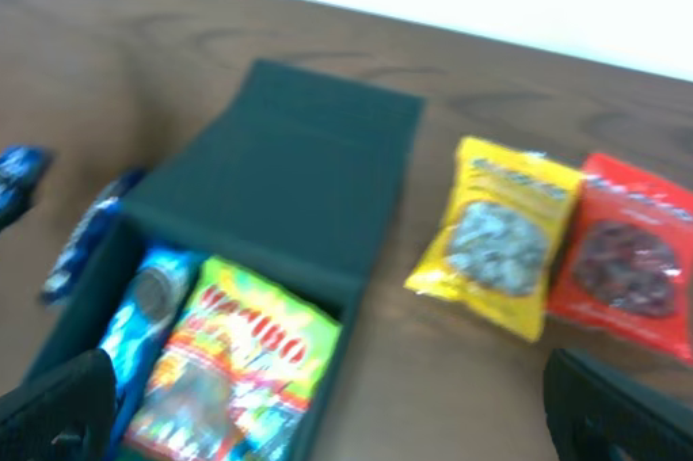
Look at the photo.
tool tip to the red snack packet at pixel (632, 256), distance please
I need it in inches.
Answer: 14.5 inches in a straight line.
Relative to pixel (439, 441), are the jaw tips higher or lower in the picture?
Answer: In the picture, the jaw tips appear higher than pixel (439, 441).
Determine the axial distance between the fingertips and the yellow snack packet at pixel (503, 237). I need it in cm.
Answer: Approx. 26.4 centimeters.
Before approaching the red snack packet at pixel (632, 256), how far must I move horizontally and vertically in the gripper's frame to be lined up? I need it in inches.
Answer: Shift 10.0 inches right and 4.1 inches down.
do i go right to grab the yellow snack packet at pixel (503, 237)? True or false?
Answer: True.
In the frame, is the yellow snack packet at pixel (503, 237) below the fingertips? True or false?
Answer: False.
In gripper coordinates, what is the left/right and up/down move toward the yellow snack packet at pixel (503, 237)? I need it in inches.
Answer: Move 6.0 inches right and 3.8 inches down.
